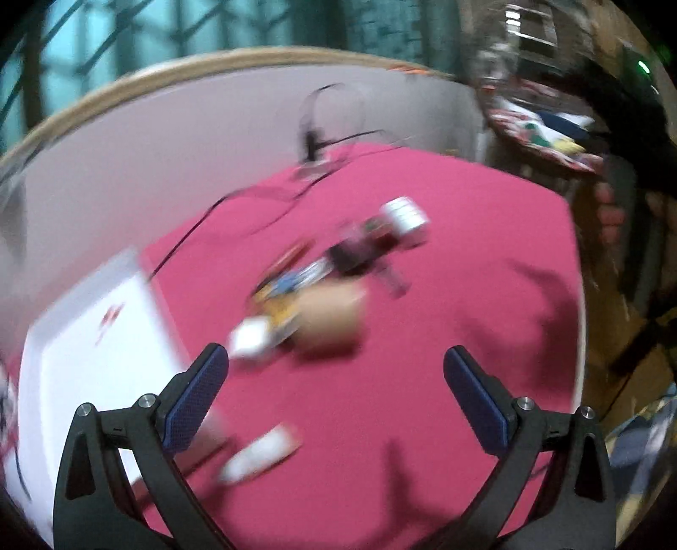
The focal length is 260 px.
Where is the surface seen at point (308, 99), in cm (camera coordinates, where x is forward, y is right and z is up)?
(52.2, -6.4, 42.8)

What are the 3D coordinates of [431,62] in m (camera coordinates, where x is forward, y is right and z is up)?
(1.077, 0.567, 1.270)

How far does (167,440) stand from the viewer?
0.177 feet

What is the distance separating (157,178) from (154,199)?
0.121 ft

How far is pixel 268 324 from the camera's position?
8.08 inches

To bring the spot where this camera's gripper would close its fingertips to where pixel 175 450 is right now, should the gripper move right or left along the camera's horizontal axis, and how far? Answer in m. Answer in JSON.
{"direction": "left", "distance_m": 0.049}

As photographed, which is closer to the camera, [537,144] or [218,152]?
[218,152]

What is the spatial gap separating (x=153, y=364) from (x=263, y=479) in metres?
0.145

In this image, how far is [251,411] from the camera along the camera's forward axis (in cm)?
16.7

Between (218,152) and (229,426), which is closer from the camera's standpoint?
(229,426)

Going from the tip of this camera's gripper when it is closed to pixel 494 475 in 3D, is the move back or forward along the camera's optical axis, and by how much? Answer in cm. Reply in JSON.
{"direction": "back", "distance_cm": 8.9}

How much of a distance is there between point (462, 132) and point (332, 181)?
67.58 inches

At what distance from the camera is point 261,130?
0.469 metres

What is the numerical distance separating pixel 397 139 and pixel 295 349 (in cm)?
96.0

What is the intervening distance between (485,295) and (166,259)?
1.338ft

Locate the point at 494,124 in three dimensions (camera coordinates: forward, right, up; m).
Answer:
(0.849, 0.704, 0.676)

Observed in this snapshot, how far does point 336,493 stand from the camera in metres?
0.121

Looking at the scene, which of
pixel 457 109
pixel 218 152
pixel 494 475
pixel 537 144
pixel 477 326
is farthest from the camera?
pixel 457 109

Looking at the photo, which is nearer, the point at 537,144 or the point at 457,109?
the point at 537,144

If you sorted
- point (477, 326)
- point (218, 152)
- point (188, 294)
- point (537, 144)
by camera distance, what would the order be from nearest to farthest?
point (477, 326)
point (188, 294)
point (218, 152)
point (537, 144)

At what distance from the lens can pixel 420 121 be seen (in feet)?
3.280

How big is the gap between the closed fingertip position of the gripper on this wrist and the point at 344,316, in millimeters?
57

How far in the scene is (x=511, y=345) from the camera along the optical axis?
0.186 m

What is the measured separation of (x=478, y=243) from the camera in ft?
0.970

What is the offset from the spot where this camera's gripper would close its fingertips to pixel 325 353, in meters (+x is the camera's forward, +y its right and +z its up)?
(0.073, -0.008, -0.026)

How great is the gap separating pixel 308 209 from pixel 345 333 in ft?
0.826

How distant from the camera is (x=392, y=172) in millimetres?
484
